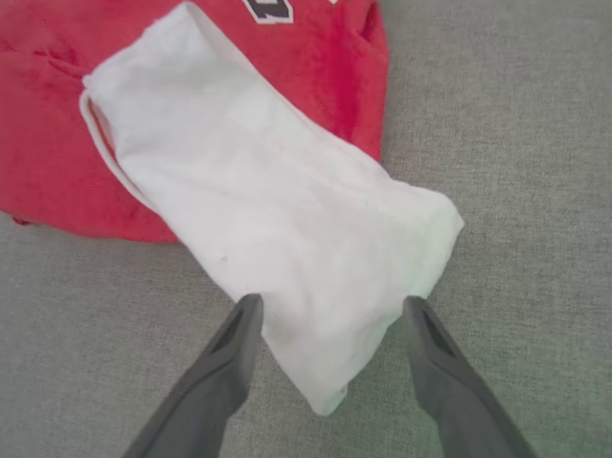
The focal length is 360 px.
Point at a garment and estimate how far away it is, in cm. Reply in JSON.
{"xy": [306, 231], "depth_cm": 11.4}
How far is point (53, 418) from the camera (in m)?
0.163
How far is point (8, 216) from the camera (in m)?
0.221
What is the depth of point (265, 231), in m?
0.114
